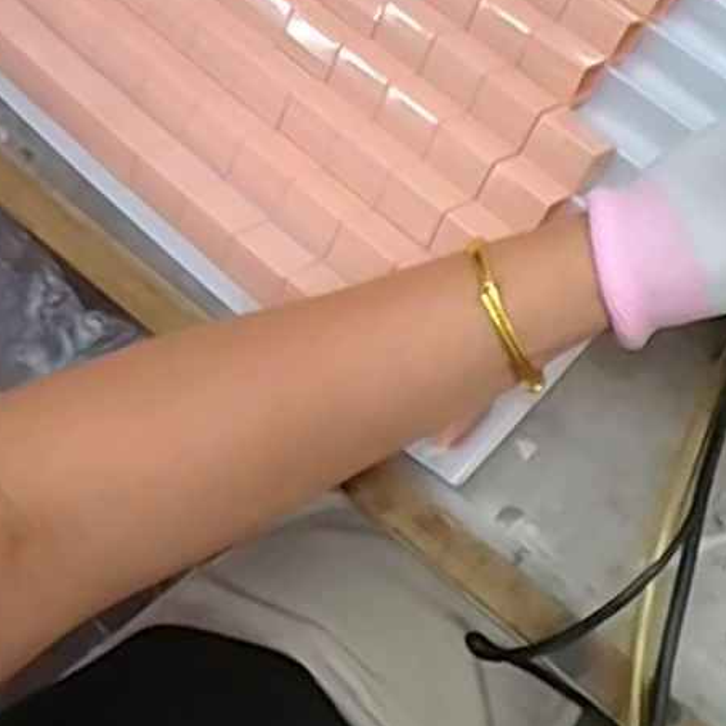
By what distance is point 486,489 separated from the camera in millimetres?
421

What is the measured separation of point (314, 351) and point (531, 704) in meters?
0.282

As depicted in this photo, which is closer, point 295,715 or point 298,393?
point 298,393

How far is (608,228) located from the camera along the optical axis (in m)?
0.339

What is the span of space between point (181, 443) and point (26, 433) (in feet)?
0.150

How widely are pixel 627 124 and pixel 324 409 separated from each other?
219mm

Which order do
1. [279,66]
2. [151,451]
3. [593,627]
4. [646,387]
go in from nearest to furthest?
[151,451] < [593,627] < [646,387] < [279,66]

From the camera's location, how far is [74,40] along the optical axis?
0.485 m

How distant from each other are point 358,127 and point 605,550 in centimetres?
20.5

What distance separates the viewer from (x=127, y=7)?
48.5cm

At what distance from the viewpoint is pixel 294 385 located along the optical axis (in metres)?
0.348

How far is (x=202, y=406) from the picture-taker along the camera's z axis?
342 mm

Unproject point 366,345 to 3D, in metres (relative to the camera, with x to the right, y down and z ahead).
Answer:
(0.002, -0.006, 0.350)

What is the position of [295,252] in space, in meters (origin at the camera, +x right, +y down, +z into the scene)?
(-0.027, -0.047, 0.439)

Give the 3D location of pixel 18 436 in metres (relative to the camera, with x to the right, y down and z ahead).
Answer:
(-0.103, 0.021, 0.336)

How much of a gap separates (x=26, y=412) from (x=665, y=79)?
304mm

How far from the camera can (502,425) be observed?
1.338 feet

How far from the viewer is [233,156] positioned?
45.8 cm

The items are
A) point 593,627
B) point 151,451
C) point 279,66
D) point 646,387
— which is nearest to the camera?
point 151,451

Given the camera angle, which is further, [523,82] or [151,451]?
[523,82]

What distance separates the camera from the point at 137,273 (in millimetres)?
455

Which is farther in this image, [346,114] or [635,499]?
[346,114]

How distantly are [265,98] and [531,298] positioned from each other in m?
0.181
